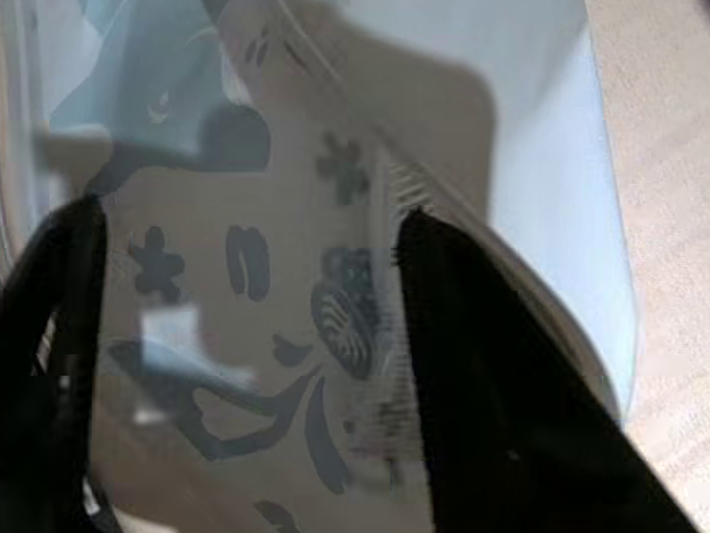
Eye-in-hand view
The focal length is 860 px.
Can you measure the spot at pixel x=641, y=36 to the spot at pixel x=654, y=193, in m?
0.041 metres.

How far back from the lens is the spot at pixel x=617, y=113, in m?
0.239 metres.

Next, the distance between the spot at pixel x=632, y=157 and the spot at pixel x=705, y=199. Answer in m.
0.021 metres.

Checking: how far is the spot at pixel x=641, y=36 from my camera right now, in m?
0.240 metres.

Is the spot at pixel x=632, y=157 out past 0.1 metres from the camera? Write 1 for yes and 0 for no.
1

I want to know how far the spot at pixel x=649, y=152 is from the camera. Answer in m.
0.240 metres.

